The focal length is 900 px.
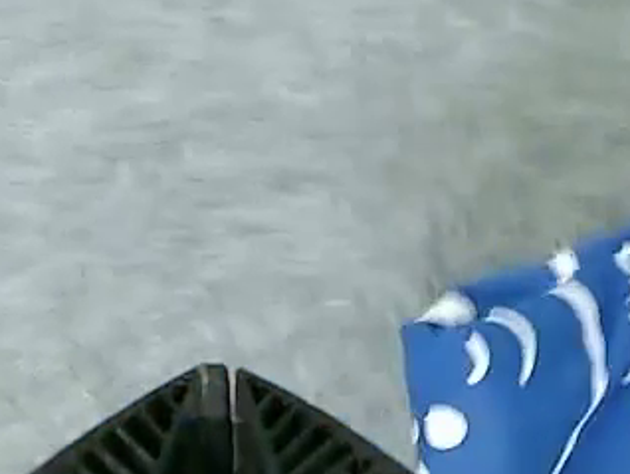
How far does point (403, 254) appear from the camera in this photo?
0.868ft

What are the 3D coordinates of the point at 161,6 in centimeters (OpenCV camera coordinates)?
(-4.7, -7.1, 27.7)

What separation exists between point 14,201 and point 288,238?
8.4 cm

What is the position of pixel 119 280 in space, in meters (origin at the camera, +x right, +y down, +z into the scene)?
(-0.058, 0.013, 0.263)

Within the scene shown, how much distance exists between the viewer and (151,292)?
262mm

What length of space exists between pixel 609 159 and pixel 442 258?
5.8cm

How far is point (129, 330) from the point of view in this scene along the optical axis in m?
0.260

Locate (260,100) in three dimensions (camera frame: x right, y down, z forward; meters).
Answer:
(-0.017, -0.041, 0.271)

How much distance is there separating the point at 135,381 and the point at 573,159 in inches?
5.67

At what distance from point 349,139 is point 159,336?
81 mm

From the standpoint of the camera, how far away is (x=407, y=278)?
0.865 feet

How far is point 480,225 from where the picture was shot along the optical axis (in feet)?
0.875

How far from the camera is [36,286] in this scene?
10.34 inches

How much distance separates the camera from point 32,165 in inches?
10.59

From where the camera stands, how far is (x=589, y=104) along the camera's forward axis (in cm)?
27.5

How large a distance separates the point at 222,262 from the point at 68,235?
0.047 m

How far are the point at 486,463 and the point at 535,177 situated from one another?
8.8 cm

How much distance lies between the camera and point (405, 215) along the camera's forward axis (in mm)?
266
